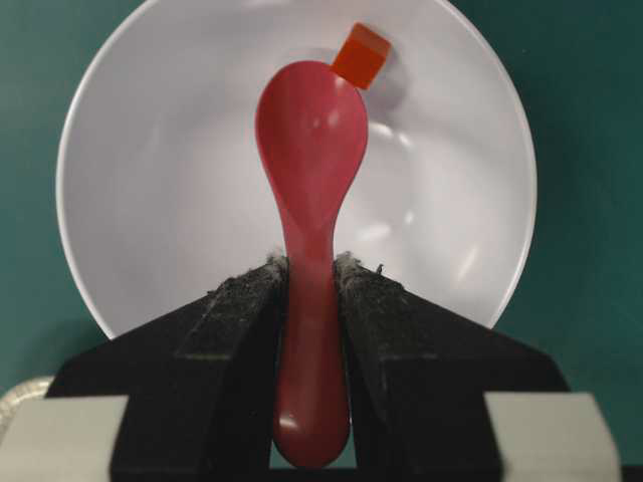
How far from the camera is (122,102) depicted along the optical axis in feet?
0.729

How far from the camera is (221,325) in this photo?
0.103 meters

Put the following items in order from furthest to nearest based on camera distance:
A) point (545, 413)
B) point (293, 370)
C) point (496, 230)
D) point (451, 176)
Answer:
1. point (451, 176)
2. point (496, 230)
3. point (293, 370)
4. point (545, 413)

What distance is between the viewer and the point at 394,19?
219mm

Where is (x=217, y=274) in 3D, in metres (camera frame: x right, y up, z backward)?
(-0.039, -0.010, -0.256)

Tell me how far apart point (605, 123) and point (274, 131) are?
16.6 centimetres

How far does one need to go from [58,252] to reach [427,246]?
0.158 meters

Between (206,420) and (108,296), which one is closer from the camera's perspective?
(206,420)

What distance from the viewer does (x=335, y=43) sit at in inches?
9.31

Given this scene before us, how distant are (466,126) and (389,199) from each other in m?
0.043

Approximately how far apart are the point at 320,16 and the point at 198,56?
0.148ft

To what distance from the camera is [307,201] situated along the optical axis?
0.517 ft

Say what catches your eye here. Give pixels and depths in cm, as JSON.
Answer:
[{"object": "bowl", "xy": [131, 182], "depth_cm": 23.6}, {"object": "spoon", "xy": [309, 201], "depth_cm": 15.8}, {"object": "red block", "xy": [361, 55], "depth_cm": 22.3}]

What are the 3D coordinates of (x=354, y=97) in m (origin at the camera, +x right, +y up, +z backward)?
(0.010, 0.040, -0.171)

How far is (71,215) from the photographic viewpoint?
0.215 meters

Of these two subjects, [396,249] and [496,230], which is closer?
[496,230]

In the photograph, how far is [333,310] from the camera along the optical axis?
0.138 m

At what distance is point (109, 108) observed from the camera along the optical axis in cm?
22.0
